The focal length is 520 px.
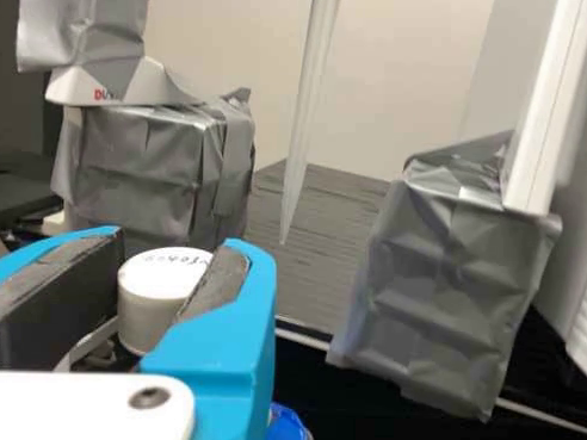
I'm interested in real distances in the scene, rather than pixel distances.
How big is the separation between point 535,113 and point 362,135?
23.26 inches

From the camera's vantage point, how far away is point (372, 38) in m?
0.788

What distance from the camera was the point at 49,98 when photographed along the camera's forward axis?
31.8 centimetres

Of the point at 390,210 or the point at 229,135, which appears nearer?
the point at 390,210

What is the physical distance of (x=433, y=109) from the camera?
77.9 centimetres

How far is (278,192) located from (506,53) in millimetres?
302

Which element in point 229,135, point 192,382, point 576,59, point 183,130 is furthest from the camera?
point 229,135

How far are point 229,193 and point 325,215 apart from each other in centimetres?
21.8

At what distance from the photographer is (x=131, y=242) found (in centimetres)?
35.0

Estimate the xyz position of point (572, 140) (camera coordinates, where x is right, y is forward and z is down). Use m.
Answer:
(0.165, 0.303, -0.047)

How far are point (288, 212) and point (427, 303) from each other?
0.089m

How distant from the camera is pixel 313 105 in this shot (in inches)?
10.93

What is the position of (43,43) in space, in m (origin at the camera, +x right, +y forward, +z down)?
(-0.144, 0.310, -0.103)

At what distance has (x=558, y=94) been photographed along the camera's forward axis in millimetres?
236

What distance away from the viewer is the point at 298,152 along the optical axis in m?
0.279

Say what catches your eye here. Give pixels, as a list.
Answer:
- small white cap (161, 290)

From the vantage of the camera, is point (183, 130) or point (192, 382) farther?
point (183, 130)

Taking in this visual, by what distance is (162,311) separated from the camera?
0.118 meters
